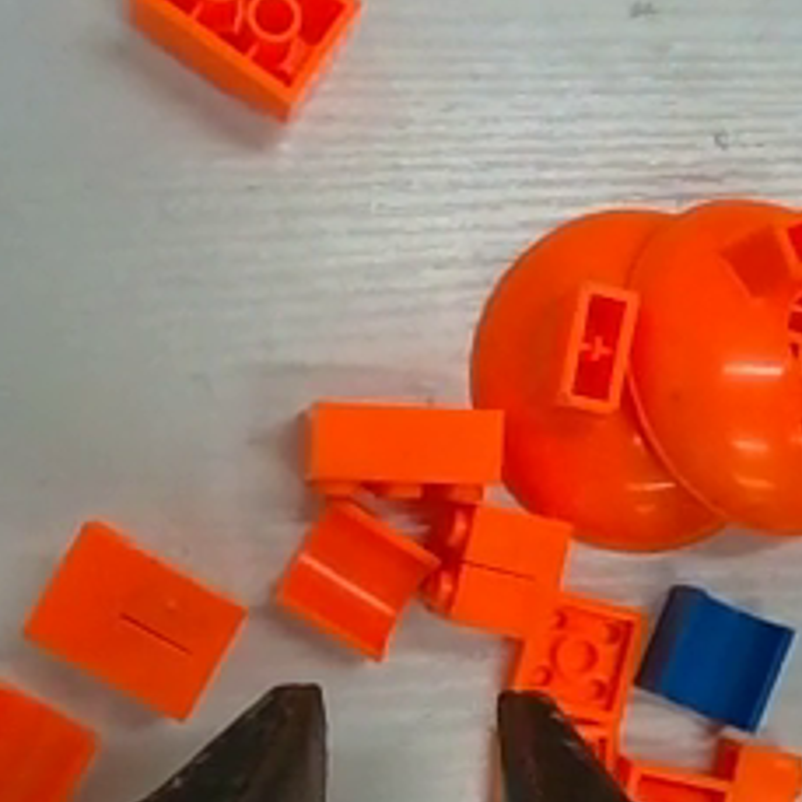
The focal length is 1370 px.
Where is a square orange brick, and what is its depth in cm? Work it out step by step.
Location: (117, 611)
Edge pixels: (53, 574), (216, 671)
Apparent span = √((216 − 53)² + (671 − 574)²) = 190 px
Physical span ≈ 2.2 cm
Depth = focal length × physical span ÷ apparent span = 1370 × 2.2 ÷ 190 = 15.9 cm
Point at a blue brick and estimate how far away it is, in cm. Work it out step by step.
Location: (709, 656)
Edge pixels: (651, 631), (777, 685)
Apparent span = √((777 − 651)² + (685 − 631)²) = 137 px
Physical span ≈ 1.9 cm
Depth = focal length × physical span ÷ apparent span = 1370 × 1.9 ÷ 137 = 19.0 cm
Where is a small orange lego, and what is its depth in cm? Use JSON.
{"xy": [19, 758], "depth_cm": 16.9}
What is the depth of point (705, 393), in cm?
17.3
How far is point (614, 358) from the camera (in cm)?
17.1
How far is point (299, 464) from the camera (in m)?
0.182
